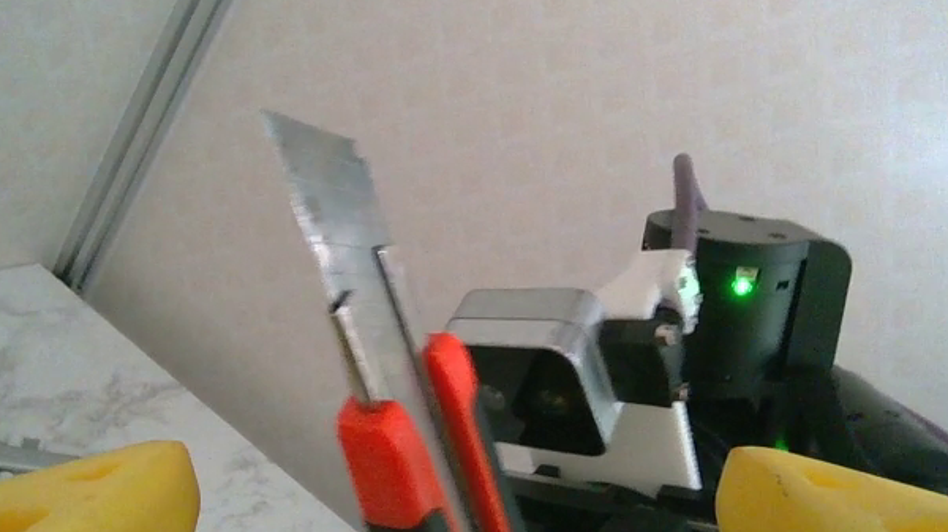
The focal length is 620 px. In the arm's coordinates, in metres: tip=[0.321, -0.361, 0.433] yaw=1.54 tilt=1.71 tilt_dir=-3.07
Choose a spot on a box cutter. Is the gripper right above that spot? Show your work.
Box cutter: pixel (398, 422)
Where the gripper would land: (426, 517)
Offset right in the image ≈ -0.013 m
Offset up in the image ≈ 0.001 m
Image right, in the arm's axes = (cos(yaw), sin(yaw)) = (cos(1.54), sin(1.54)) = (0.031, 1.000)
Image up, in the arm's axes = (-sin(yaw), cos(yaw)) = (-1.000, 0.031)
Move = offset right * image right + offset up * image up = -0.013 * (0.031, 1.000) + 0.001 * (-1.000, 0.031) = (-0.001, -0.013) m
Goal = tip + move = (0.321, -0.361) + (-0.001, -0.013) = (0.320, -0.374) m
Distance to move = sqrt((-0.001)^2 + (-0.013)^2) = 0.013 m
Lined up (within 0.02 m)? 0.013 < 0.02, so yes
